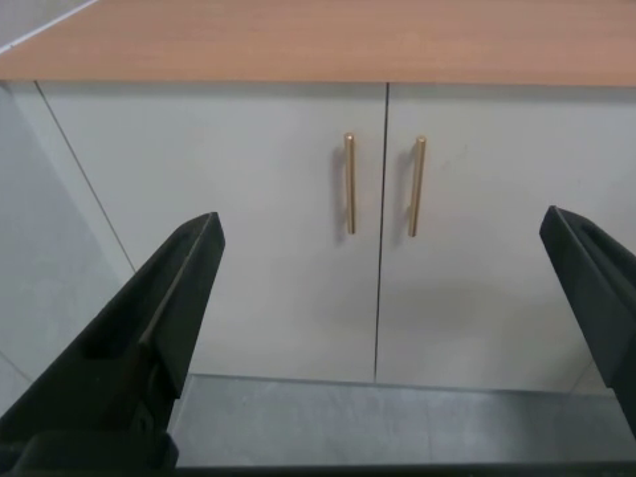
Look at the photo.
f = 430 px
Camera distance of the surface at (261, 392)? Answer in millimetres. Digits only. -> 1081
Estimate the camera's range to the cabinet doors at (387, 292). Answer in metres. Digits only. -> 0.72
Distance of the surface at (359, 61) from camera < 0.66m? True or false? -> true
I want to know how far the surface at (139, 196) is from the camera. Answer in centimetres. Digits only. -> 62
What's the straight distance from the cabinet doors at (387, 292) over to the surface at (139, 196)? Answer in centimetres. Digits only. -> 40
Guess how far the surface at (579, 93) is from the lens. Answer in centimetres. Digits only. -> 44
